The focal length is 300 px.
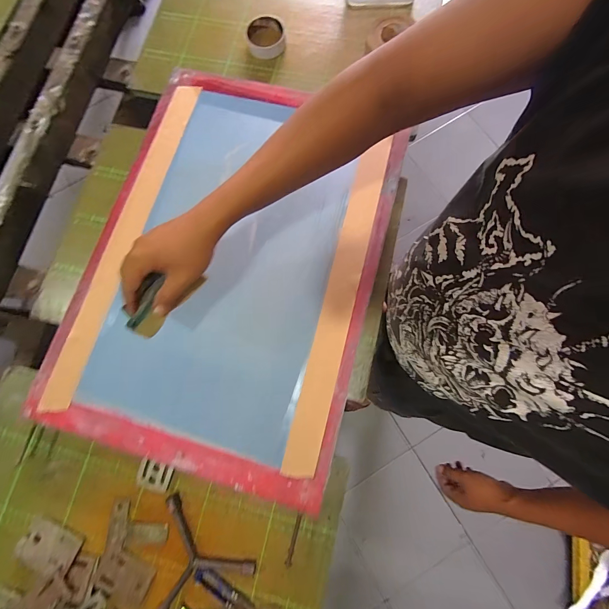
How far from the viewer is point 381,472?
4.340ft

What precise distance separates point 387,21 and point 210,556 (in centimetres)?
92.9

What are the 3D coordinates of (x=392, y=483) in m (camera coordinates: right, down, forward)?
(0.383, 0.767, 1.335)

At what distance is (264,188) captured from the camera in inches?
13.29

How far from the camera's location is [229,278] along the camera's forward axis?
0.48 metres

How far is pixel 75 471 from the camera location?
50.2 centimetres

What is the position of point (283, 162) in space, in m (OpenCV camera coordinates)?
(-0.022, -0.155, 0.326)

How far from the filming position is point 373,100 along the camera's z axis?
0.30 meters

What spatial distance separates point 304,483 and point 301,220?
1.310 feet

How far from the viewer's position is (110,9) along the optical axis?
61.1 centimetres

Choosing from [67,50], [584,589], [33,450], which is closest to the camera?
[33,450]

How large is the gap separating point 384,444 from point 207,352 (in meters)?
1.10

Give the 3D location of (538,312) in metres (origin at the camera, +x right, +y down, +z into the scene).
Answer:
(0.169, 0.005, 0.214)

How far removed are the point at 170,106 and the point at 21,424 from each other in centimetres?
60.9

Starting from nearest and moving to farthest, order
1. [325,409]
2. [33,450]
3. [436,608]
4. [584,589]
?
1. [325,409]
2. [33,450]
3. [584,589]
4. [436,608]

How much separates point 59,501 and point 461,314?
2.073 feet

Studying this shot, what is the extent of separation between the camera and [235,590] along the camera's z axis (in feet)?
1.48

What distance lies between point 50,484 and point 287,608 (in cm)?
40.3

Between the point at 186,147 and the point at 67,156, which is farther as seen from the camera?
the point at 67,156

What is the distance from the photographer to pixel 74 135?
61.5 centimetres

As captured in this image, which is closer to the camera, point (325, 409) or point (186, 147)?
point (325, 409)

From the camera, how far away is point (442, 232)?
1.061 feet

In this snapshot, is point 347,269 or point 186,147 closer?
point 347,269
